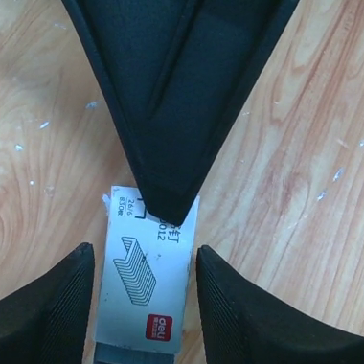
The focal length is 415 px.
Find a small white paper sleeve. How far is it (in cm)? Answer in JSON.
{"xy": [147, 284], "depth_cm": 13.7}
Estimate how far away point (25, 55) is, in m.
0.178
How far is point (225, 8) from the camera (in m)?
0.109
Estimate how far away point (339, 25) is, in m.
0.174
